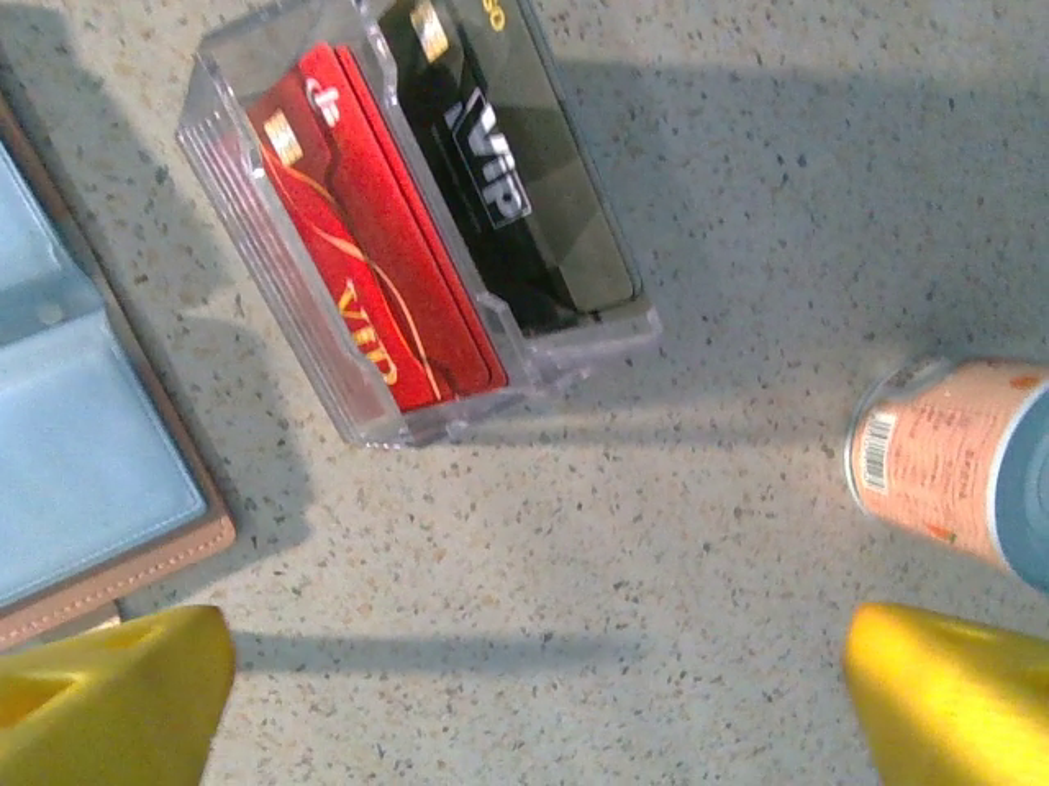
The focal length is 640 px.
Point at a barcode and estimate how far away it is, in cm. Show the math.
Position in the image: (879, 426)
Opposite edges: (871, 489), (881, 413)
Apparent size = sqrt((881 - 871)^2 + (489 - 413)^2) = 77 px
Real size ≈ 2.9 cm
Distance from the camera = focal length * real size / apparent size = 640 * 2.9 / 77 = 24.1 cm
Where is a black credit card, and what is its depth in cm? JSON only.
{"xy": [482, 107], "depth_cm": 15.1}
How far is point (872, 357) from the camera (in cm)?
24.7
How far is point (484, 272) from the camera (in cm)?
17.8
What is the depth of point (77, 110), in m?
0.169
